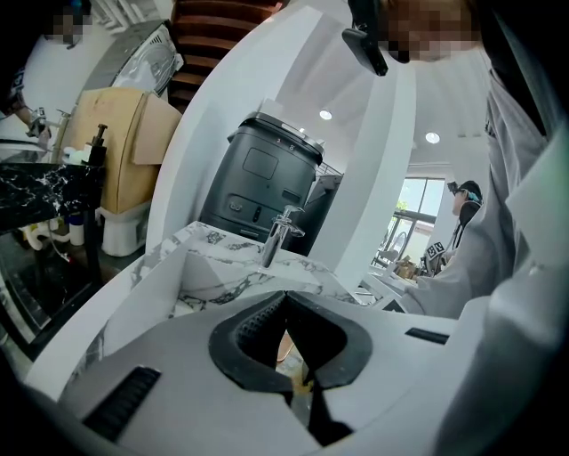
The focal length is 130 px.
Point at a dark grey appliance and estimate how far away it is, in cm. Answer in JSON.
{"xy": [262, 179], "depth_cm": 67.9}
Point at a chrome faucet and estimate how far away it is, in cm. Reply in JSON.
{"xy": [283, 234], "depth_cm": 35.2}
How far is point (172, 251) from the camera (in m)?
0.18
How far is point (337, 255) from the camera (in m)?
0.57
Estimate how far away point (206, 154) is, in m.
0.72
